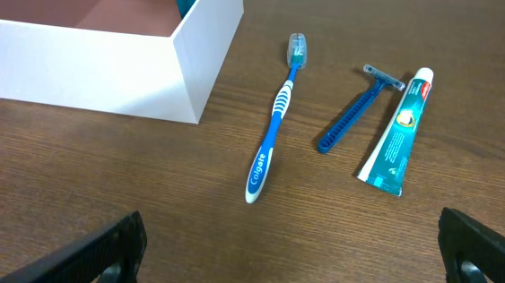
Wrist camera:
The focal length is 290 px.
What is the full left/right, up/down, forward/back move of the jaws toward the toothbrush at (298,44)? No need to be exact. right by 1 cm, up by 2 cm, forward by 24 cm
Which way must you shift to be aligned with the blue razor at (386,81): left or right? right
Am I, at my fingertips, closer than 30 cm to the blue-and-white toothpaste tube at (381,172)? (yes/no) yes
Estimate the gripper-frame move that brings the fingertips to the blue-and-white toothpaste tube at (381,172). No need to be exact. right by 8 cm, down by 6 cm, forward by 12 cm
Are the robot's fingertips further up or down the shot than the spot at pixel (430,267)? up
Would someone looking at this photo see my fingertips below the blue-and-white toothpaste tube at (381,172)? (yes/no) yes
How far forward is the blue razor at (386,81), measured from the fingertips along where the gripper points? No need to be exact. 21 cm
